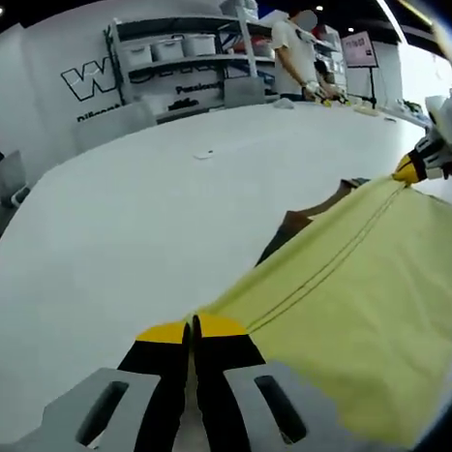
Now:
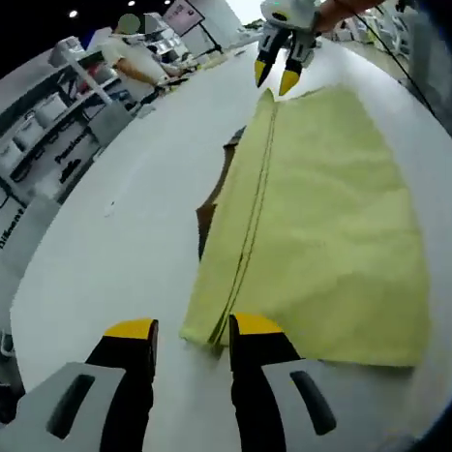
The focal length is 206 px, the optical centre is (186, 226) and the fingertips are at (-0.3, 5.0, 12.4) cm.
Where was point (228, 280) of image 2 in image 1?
[273, 300]
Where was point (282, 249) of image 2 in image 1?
[342, 309]
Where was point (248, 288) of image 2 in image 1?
[286, 322]
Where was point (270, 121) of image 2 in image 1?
[392, 193]
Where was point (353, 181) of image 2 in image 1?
[426, 301]
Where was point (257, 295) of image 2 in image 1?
[292, 337]
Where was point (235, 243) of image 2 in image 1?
[302, 272]
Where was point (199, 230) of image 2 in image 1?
[278, 231]
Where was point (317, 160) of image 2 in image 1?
[412, 258]
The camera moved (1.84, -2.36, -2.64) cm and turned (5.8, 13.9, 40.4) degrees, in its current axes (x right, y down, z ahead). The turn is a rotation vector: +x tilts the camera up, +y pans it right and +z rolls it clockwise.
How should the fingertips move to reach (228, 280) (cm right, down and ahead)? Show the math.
Same point in image 1: (273, 300)
Lens distortion: too large to triangulate
Estimated depth ≈ 15.2 cm
Right of the camera ≈ 3.2 cm
Down from the camera ≈ 4.1 cm
Offset = (right, down, depth) - fingertips = (3.2, 4.1, 15.2) - (-0.3, 5.0, 12.4) = (3.5, -0.9, 2.8) cm
Between the fingers? no
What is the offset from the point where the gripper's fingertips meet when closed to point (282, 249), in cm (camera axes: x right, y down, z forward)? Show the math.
Same point in image 1: (342, 309)
Lens distortion: too large to triangulate
Estimated depth ≈ 14.3 cm
Right of the camera ≈ 7.2 cm
Down from the camera ≈ 1.7 cm
Offset = (right, down, depth) - fingertips = (7.2, 1.7, 14.3) - (-0.3, 5.0, 12.4) = (7.5, -3.3, 1.9) cm
Between the fingers? no
